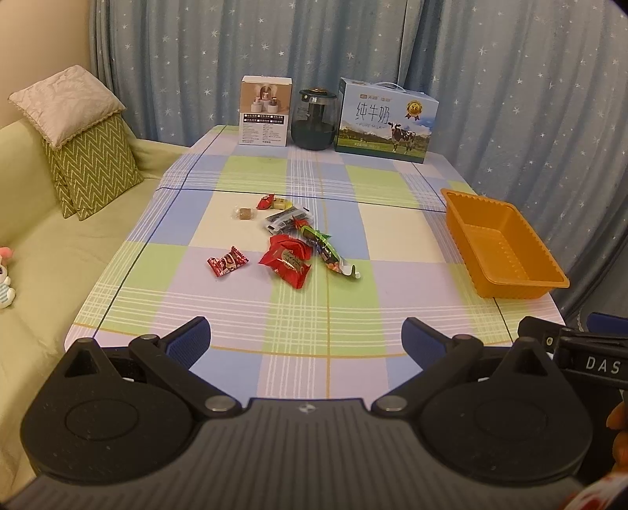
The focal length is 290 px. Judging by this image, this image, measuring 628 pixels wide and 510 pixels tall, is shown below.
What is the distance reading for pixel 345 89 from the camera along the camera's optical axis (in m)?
0.686

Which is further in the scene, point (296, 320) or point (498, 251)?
point (498, 251)

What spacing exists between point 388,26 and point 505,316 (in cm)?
85.5

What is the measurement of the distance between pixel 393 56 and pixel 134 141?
1.193m

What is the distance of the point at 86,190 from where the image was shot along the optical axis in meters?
0.940

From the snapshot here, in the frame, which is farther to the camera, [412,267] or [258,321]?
[412,267]

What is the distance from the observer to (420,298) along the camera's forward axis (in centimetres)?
41.2

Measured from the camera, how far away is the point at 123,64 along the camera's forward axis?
1.032m

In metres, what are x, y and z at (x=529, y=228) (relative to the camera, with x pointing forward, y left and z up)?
(0.495, -0.475, 0.042)

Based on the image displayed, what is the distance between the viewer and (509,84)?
711mm

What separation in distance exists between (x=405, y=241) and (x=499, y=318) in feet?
0.722

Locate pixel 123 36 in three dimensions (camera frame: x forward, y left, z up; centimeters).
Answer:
(93.2, 89.1, 103.0)

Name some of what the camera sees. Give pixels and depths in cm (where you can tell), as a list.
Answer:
- big red packet (289,261): 40.0 cm
- dark glass jar (316,120)
- green packet (328,251): 43.3 cm
- small red candy (228,262): 41.0 cm
- brown cube (244,213): 51.2 cm
- empty orange tray (506,271): 48.2 cm

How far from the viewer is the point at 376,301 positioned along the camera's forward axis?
0.401 meters

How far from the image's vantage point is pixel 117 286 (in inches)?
14.22

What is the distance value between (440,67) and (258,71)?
66.1cm

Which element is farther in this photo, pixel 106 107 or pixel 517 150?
pixel 106 107

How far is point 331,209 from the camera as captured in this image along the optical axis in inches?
22.37
